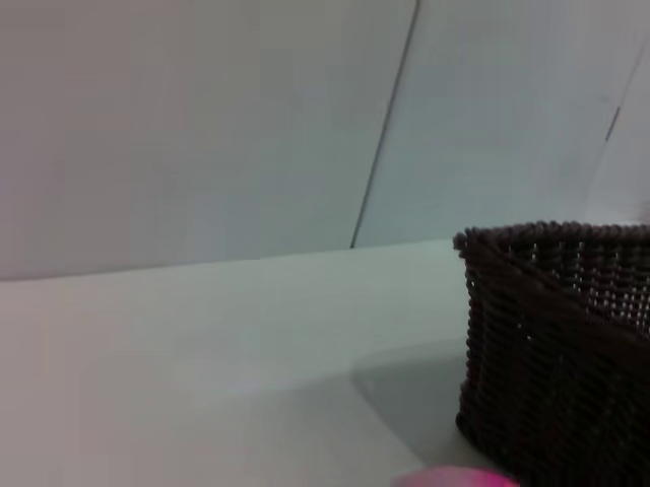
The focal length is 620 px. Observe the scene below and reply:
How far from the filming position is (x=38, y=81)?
0.370 metres

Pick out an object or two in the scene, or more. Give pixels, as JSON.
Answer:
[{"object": "peach", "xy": [457, 477]}]

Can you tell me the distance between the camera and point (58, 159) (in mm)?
396

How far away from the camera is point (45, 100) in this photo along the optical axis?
37.6 cm

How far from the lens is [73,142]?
0.396 m

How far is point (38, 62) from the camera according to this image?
1.200ft

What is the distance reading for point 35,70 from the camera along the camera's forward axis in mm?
367

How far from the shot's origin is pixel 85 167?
1.335 ft
